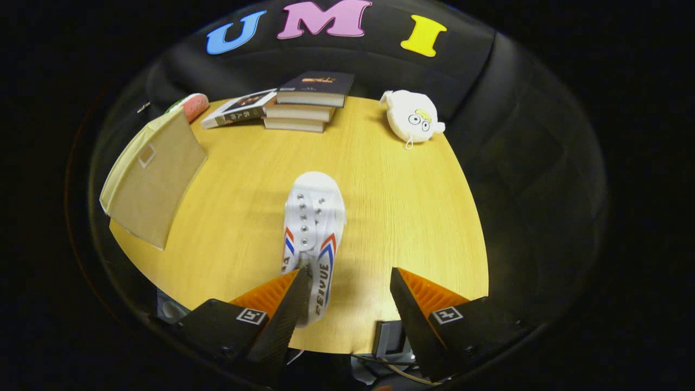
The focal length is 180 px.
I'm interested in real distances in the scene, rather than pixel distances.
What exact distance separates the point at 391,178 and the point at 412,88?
24.81 inches

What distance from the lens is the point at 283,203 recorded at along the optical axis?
294 mm

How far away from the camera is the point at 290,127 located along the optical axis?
403mm

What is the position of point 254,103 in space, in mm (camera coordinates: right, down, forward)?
(-266, -306, 356)

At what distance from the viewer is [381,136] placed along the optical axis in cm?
44.2

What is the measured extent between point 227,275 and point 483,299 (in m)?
0.309

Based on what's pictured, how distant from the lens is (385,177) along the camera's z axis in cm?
36.1

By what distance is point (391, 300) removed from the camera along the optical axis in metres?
0.224

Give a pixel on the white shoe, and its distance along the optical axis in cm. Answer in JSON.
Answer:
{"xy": [313, 233], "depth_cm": 22.2}

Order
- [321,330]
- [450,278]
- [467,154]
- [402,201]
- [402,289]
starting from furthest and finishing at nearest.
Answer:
[467,154] → [402,201] → [450,278] → [321,330] → [402,289]

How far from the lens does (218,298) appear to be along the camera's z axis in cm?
17.6

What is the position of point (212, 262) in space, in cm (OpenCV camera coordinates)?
(-23.0, 11.2, 20.9)

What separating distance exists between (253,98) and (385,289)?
2.135ft

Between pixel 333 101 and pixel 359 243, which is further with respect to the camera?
pixel 333 101

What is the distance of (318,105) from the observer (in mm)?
347

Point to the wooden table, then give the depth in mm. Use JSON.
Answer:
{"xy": [401, 217], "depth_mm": 311}

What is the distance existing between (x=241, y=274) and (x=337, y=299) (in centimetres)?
15.1

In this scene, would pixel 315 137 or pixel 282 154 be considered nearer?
pixel 282 154

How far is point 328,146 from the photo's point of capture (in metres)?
0.391
